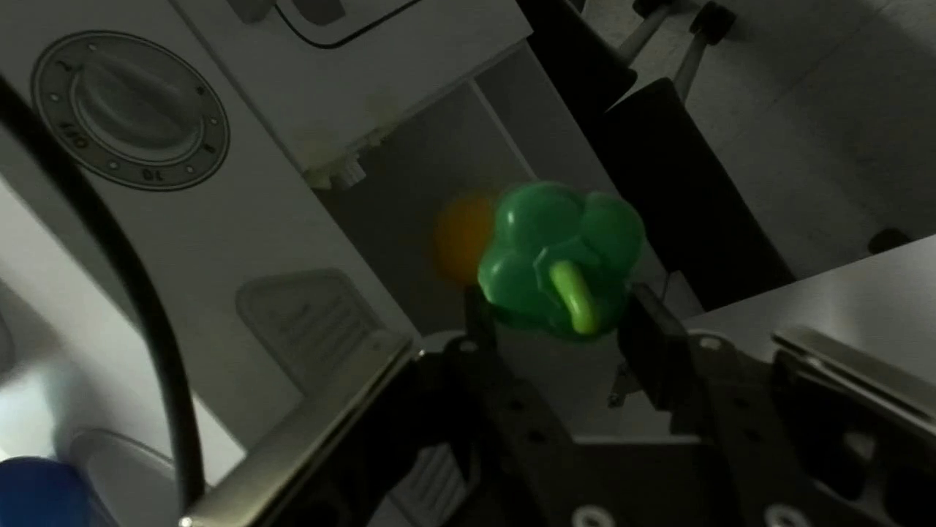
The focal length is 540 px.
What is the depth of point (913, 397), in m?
0.100
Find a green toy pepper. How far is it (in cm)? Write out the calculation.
Location: (560, 257)
Endpoints: (491, 240), (627, 279)
Size in pixels = √((627 - 491)² + (279 - 240)²) = 141 px
Real size ≈ 4.0 cm
Depth = focal length · real size / size in pixels = 540 · 4.0 / 141 = 15.3 cm
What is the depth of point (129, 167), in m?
0.158
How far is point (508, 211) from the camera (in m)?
0.149
